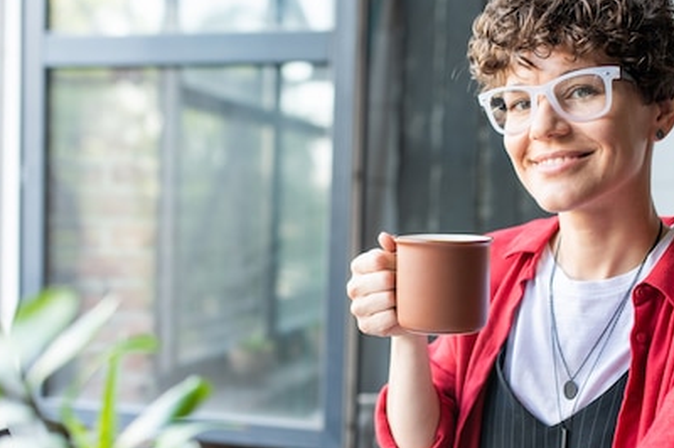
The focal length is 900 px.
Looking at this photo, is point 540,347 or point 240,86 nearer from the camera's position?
point 540,347

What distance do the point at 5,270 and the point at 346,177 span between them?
107cm

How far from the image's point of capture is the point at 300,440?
2.36m

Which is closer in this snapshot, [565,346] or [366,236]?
[565,346]

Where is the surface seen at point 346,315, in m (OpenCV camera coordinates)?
(0.02, 0.24, 2.34)

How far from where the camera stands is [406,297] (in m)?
1.14

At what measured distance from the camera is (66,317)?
568 millimetres

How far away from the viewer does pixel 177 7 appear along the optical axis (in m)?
2.52

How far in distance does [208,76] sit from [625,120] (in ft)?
4.57

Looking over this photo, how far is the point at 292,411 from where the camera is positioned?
245 cm

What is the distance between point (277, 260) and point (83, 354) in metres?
0.66

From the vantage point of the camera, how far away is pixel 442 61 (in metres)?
2.63

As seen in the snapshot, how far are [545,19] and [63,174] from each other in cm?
169

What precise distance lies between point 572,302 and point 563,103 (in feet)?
1.07

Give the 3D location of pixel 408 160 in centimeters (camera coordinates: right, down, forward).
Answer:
(21, -19, 267)

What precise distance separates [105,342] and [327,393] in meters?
0.78

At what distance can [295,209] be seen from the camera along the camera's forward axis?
2479mm

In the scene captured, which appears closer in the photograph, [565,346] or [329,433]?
[565,346]

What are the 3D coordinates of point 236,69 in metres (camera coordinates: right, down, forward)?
(-0.27, -0.41, 2.46)

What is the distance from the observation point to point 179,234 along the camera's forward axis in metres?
2.58

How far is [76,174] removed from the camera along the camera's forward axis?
263 centimetres
